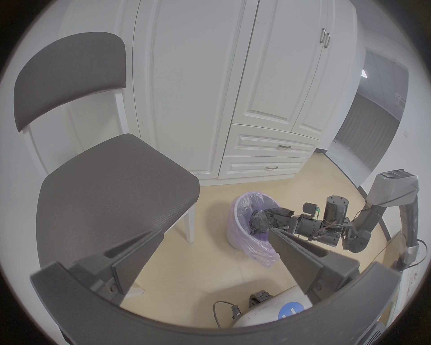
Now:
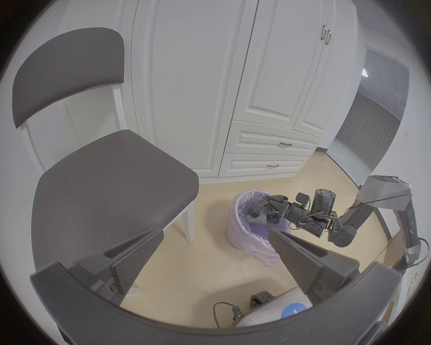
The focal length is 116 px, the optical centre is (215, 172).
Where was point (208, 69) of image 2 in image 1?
[208, 74]
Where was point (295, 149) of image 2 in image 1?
[293, 151]
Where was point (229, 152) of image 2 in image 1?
[229, 155]
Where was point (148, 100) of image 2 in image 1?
[150, 105]
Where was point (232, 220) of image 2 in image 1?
[231, 222]
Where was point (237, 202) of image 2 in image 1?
[236, 204]
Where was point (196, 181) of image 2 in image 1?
[197, 185]
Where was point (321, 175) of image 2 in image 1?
[320, 176]
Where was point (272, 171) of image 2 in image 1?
[271, 173]
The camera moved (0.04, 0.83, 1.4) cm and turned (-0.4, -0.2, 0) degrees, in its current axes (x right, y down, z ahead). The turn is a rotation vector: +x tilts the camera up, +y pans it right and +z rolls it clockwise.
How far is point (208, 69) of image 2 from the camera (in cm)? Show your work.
Match in image 1: (208, 74)
Lens distortion: too large to triangulate
Depth ≈ 32.4 cm
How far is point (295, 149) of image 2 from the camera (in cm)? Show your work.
Match in image 1: (293, 151)
Lens distortion: too large to triangulate
Depth ≈ 71.3 cm
